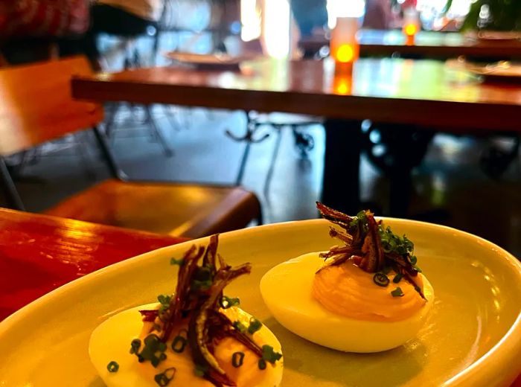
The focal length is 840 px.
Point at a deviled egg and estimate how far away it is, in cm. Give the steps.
Location: (190, 335)
Endpoints: (88, 348), (263, 324)
Size in pixels = sqrt((263 - 88)^2 + (348 - 324)^2) = 177 px
Actual size ≈ 4.9 cm
Depth = focal length * actual size / size in pixels = 840 * 4.9 / 177 = 23.3 cm
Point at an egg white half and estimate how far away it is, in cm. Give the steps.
Location: (144, 372)
Endpoints: (88, 348), (282, 363)
Size in pixels = sqrt((282 - 88)^2 + (363 - 348)^2) = 195 px
Actual size ≈ 5.5 cm
Depth = focal length * actual size / size in pixels = 840 * 5.5 / 195 = 23.7 cm
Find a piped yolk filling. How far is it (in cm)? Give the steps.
Location: (219, 355)
Endpoints: (145, 364), (273, 365)
Size in pixels = sqrt((273 - 145)^2 + (365 - 364)^2) = 128 px
Actual size ≈ 3.5 cm
Depth = focal length * actual size / size in pixels = 840 * 3.5 / 128 = 23.0 cm
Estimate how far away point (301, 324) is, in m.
0.268
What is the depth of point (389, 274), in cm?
27.2
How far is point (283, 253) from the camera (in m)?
0.327
